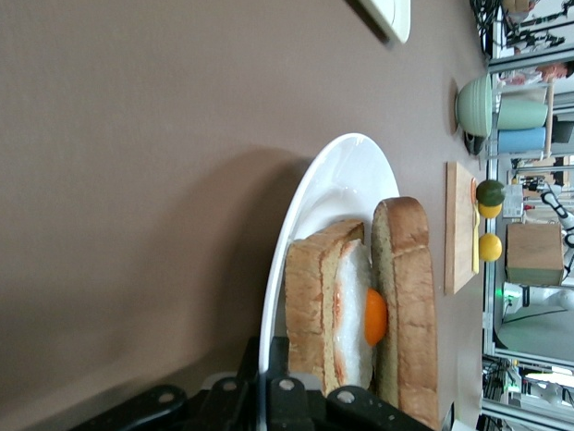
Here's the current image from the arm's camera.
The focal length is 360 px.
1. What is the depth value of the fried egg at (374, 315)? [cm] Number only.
19
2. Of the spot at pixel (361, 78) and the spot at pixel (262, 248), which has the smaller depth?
spot at pixel (262, 248)
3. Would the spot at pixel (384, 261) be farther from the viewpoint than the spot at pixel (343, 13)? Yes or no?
No.
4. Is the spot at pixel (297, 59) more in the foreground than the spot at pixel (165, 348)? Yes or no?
No.
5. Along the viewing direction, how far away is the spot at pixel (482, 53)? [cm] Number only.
109
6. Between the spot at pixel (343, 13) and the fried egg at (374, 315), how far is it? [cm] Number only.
23
